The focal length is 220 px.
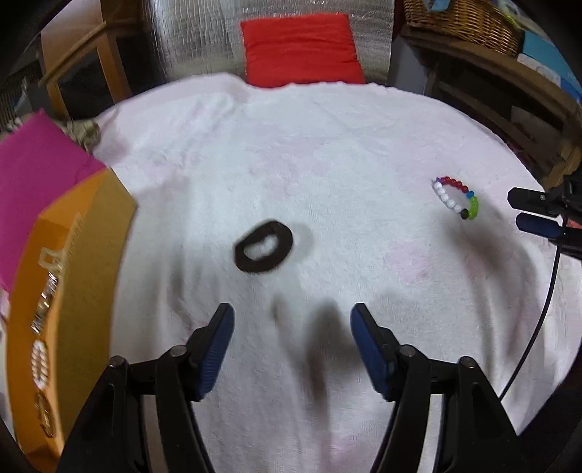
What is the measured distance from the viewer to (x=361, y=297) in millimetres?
148

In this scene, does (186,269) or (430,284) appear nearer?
(430,284)

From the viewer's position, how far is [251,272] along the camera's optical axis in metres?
0.16

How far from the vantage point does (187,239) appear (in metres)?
0.19

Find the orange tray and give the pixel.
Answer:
[87, 254]

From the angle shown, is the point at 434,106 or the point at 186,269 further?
the point at 434,106

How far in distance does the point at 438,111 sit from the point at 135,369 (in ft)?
2.16

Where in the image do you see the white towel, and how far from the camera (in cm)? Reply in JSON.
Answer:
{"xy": [327, 145], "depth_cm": 25.3}

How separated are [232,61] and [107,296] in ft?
3.17

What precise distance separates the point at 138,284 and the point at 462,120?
699mm

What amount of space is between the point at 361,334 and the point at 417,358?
3.2 cm

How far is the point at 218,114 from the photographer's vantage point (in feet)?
1.23

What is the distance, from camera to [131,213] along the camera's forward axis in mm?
208

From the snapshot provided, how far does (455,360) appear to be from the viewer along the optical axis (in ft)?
0.37

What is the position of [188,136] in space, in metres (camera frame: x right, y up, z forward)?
(-0.182, 0.202, 0.333)

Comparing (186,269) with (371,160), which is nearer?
(186,269)

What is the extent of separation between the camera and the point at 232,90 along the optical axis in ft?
1.37

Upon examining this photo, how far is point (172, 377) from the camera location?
0.06 m

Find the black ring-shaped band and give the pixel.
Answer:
(264, 245)

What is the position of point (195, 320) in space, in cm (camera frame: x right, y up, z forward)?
(-7.0, -5.2, 14.8)
